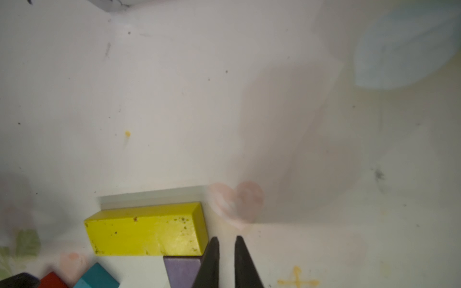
Relative to the jaws, the side-to-side position of the yellow block at column 164, row 229 is 1.7 inches left.
The side of the gripper that the teal block at column 96, row 278 is on is the left.
In the gripper's forward direction, the gap from the tips to the yellow block at column 164, row 229 measures 0.4 inches.
On the wrist cam picture, the teal block at column 96, row 278 is away from where the fingers aim, vertically, by 2.7 inches down.
